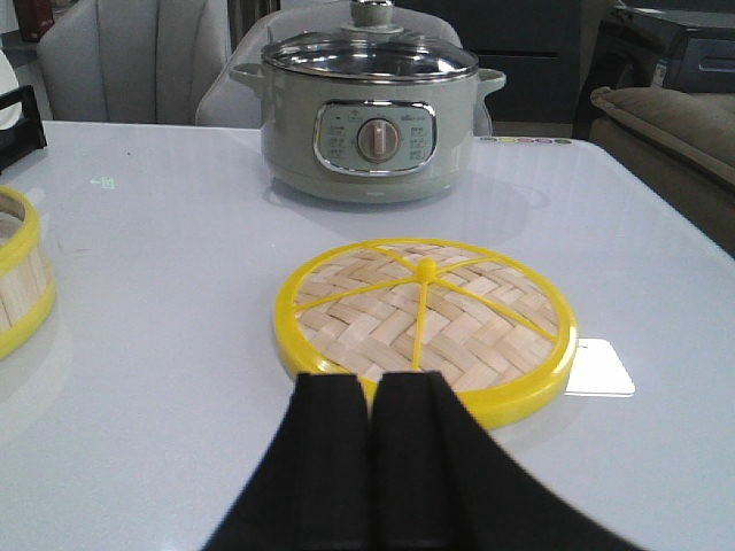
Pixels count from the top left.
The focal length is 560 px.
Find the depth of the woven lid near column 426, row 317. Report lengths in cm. approx. 37.9 centimeters
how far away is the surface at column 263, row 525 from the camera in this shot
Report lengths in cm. approx. 7.2 centimeters
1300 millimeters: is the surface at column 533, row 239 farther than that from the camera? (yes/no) no
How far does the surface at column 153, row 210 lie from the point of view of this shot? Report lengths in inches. approx. 23.4 inches
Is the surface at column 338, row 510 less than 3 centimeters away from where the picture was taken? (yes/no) no
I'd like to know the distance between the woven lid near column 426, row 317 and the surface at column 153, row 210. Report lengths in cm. approx. 35.2 centimeters
